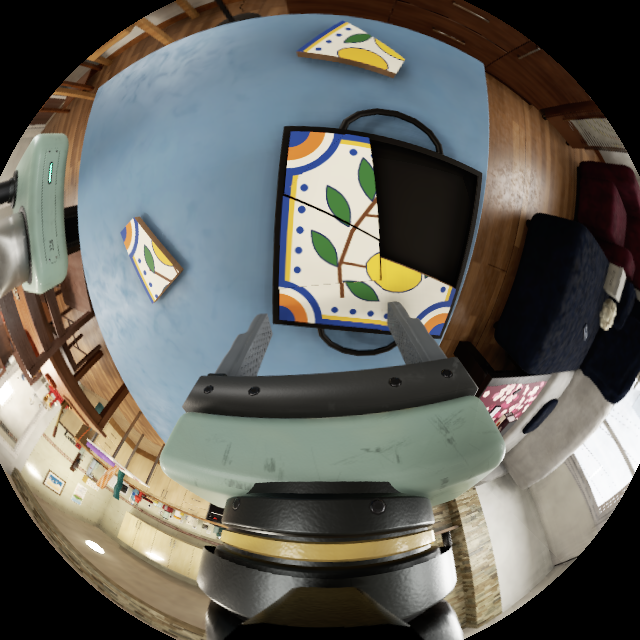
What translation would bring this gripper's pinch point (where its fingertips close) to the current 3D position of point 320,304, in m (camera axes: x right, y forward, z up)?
(-0.006, 0.003, 0.011)

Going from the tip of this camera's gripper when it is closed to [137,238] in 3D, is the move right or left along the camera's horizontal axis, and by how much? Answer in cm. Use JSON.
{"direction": "left", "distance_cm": 19.5}

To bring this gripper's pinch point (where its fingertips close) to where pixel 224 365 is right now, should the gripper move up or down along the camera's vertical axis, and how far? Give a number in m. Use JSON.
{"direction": "down", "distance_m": 0.026}

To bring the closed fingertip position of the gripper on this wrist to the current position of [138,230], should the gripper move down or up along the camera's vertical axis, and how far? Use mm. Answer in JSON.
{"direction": "up", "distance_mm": 90}

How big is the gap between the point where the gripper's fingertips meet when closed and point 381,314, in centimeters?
4.5

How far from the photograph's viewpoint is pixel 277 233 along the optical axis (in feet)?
0.472

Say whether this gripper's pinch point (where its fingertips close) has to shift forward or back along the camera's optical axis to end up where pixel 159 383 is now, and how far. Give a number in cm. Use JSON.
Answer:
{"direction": "forward", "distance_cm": 9.9}

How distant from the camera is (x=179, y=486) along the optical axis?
2390 mm

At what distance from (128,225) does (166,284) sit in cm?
8.5

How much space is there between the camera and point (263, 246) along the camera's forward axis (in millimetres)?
168

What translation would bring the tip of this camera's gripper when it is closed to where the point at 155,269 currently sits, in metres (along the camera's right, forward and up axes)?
(-0.175, 0.002, 0.051)

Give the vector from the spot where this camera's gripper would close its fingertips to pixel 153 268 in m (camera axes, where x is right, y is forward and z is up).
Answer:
(-0.178, 0.002, 0.052)

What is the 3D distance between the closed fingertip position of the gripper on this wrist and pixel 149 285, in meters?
0.195

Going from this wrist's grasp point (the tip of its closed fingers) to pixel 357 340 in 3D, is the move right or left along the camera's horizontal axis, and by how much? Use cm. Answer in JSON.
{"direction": "right", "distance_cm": 3.2}

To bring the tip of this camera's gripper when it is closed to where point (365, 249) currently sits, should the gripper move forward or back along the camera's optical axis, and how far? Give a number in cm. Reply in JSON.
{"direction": "back", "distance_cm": 1.9}

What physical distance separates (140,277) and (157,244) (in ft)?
0.156

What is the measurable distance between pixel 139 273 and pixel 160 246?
4.5 cm

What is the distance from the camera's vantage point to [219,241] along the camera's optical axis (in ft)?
0.540

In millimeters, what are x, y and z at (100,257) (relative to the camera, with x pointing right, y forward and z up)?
(-293, 163, 83)

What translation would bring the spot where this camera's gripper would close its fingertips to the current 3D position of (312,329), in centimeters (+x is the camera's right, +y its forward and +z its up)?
(-1.4, 4.2, -1.0)
